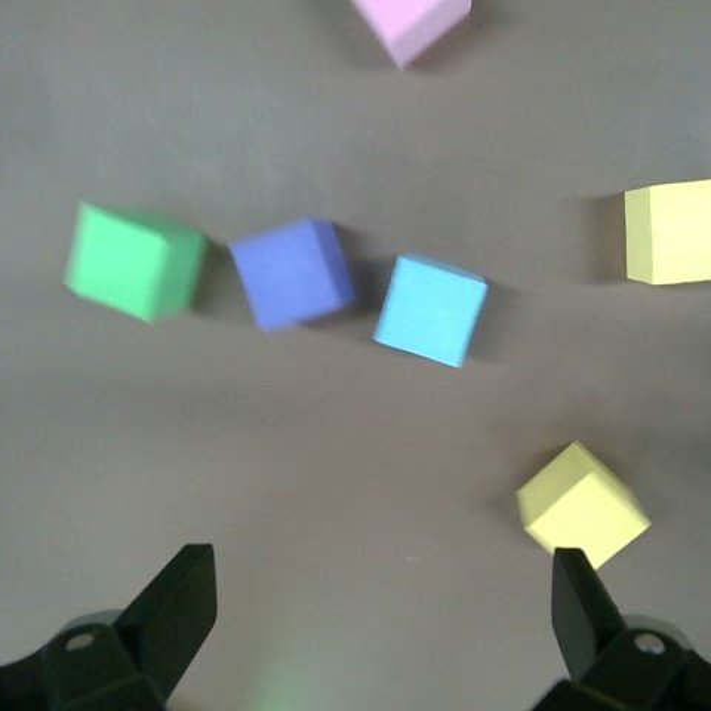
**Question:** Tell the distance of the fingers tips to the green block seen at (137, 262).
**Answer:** Close to 317 millimetres.

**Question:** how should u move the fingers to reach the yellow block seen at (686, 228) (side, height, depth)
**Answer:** 177 millimetres to the right, 128 millimetres up and 206 millimetres forward to get there.

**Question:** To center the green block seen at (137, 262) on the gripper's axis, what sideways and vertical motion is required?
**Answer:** In the gripper frame, pointing the fingers straight at the green block seen at (137, 262) calls for a shift of 183 millimetres to the left and 109 millimetres up.

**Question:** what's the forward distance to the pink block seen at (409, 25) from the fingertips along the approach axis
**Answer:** The pink block seen at (409, 25) is 209 millimetres ahead.

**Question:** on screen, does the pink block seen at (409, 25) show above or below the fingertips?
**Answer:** The pink block seen at (409, 25) appears above the fingertips in the image.

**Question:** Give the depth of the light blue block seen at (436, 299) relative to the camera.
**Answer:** It's roughly 379 millimetres from the lens.

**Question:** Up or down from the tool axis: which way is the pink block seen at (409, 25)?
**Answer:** To aim directly at the pink block seen at (409, 25), the end effector must shift, in its own frame, up.

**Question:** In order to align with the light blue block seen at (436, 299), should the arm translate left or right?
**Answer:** Going by the photo, right.

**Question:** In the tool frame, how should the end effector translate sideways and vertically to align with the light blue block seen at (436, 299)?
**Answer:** The sideways and vertical offset from the gripper's axis to the light blue block seen at (436, 299) is 21 millimetres to the right and 84 millimetres up.

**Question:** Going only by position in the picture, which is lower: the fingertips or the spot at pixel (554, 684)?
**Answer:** In the picture, the spot at pixel (554, 684) appears lower than the fingertips.

